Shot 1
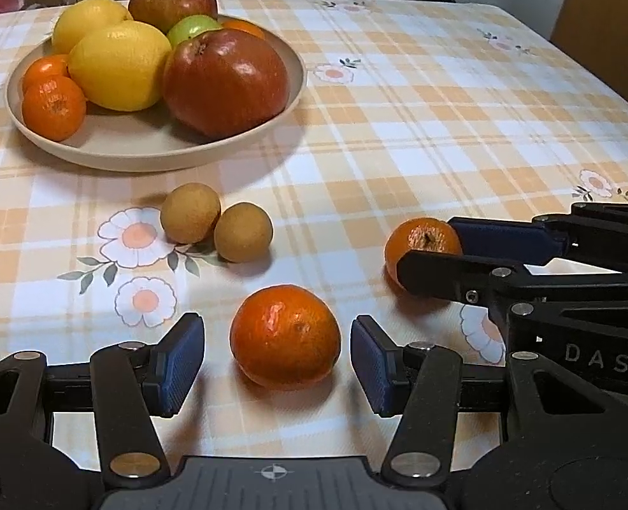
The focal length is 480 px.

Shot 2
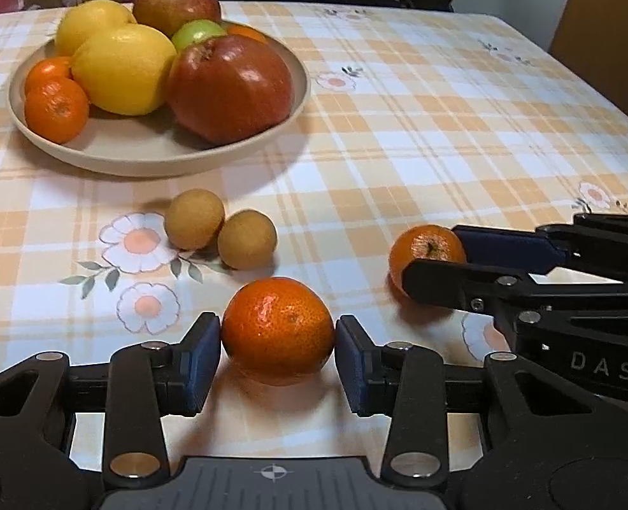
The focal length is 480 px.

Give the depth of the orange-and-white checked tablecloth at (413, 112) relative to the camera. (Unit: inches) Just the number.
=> 13.5
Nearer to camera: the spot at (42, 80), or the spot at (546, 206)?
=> spot at (42, 80)
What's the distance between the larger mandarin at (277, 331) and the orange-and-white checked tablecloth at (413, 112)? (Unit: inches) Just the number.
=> 9.7
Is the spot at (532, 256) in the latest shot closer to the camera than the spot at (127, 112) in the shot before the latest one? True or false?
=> true
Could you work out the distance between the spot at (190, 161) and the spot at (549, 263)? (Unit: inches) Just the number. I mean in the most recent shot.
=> 6.9
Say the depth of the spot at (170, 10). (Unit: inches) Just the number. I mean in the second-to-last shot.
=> 11.2
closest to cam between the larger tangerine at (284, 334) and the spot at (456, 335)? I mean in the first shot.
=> larger tangerine at (284, 334)
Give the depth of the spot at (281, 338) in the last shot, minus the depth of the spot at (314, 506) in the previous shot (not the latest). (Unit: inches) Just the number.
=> 3.7
